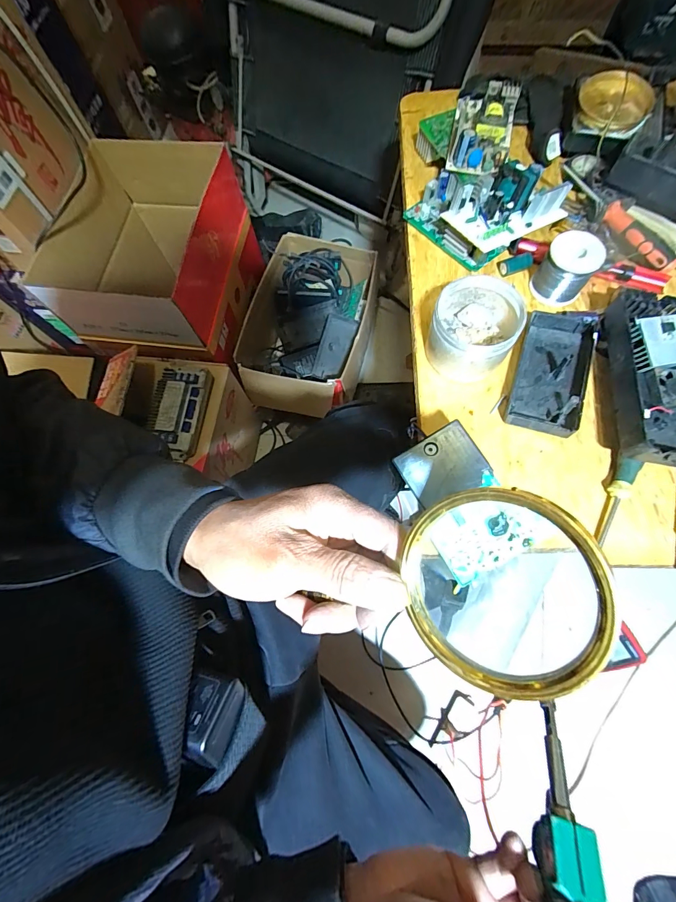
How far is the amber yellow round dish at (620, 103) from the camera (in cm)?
45.1
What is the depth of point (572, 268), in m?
0.380
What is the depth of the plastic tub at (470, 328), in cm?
37.6
